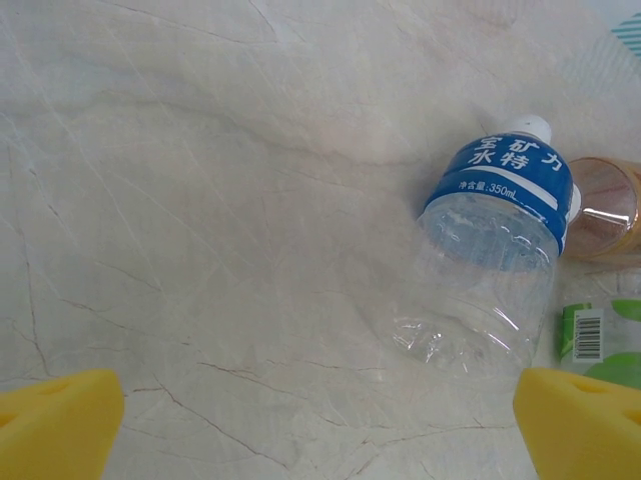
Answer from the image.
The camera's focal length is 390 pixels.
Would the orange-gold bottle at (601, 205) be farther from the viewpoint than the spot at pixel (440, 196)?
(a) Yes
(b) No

a

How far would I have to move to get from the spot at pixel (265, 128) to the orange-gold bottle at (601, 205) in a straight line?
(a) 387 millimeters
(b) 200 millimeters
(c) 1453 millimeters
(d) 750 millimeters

b

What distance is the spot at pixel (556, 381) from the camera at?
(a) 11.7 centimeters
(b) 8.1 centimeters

b

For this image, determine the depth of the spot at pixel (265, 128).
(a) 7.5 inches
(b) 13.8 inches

a

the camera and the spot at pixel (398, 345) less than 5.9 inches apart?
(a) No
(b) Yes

a

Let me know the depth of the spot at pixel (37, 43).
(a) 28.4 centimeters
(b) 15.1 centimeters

b

